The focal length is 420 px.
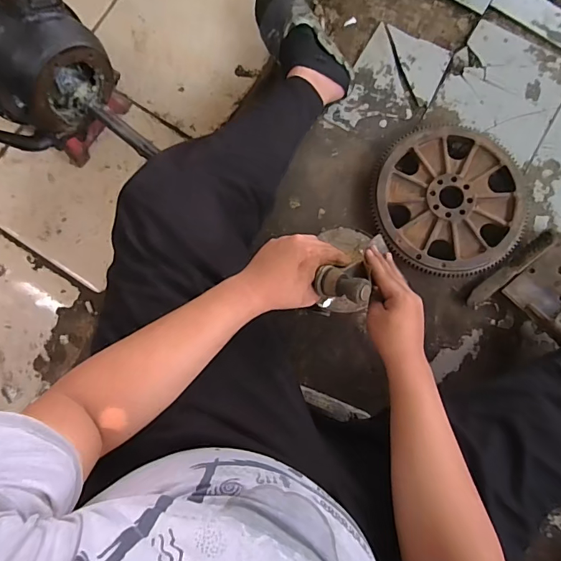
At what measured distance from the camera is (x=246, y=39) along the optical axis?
36.47 inches

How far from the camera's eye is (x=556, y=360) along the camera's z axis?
2.243 ft

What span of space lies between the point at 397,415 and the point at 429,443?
0.048 m

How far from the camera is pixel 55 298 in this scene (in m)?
0.906

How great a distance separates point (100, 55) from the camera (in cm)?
63.0

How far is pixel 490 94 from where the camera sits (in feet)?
2.867

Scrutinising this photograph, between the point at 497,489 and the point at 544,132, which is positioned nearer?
the point at 497,489

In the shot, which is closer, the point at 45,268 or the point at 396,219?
the point at 396,219

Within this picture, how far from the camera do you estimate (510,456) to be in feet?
1.699

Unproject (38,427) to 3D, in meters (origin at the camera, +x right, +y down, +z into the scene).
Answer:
(-0.204, 0.124, 0.361)

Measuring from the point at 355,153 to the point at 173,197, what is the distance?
1.520 ft

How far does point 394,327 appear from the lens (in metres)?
0.524

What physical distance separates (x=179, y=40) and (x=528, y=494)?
1054mm

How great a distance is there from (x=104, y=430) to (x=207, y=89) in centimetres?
76.0

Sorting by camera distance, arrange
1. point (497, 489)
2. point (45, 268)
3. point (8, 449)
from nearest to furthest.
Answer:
point (8, 449), point (497, 489), point (45, 268)

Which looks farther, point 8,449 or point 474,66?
point 474,66

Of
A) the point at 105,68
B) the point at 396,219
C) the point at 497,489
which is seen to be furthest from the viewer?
the point at 396,219

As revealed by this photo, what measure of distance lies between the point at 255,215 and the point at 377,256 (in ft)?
0.808

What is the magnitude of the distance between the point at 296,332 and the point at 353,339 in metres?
0.116

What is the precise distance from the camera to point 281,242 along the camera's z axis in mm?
540

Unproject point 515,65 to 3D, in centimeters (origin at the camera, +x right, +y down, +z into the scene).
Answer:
(50.2, -45.9, 86.6)

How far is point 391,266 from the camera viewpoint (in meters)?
0.594

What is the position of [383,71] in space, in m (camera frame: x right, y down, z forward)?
(0.225, -0.453, 0.890)
